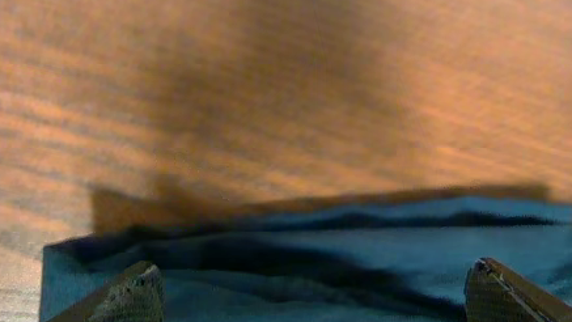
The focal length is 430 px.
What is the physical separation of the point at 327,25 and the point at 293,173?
0.074m

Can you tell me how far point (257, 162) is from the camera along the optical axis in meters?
0.192

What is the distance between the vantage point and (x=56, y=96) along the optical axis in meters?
0.175

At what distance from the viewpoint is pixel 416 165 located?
20.9cm

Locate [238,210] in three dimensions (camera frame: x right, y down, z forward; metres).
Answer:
(-0.020, 0.021, 0.189)

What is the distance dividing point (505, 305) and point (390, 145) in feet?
0.438

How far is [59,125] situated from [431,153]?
16.8 cm

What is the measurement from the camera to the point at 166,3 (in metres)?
0.187

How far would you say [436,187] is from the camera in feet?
0.692

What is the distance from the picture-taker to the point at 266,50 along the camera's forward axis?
0.196 meters

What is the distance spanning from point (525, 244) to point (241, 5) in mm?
186

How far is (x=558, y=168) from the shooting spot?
0.752ft

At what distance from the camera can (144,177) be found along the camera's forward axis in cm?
18.1

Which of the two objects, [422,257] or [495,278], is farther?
[422,257]

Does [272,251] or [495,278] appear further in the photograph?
[272,251]

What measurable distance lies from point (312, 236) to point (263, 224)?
0.072 feet

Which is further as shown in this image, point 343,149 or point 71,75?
point 343,149

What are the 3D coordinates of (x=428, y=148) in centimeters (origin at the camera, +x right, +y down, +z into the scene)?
(7.3, -0.6, 21.1)

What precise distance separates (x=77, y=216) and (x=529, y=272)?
217 mm

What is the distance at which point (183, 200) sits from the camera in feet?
0.603

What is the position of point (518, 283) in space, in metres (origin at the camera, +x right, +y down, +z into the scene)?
(0.045, 0.024, 0.081)

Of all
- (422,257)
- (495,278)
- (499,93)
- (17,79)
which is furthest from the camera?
(499,93)

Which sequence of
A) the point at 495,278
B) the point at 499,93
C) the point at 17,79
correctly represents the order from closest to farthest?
the point at 495,278, the point at 17,79, the point at 499,93
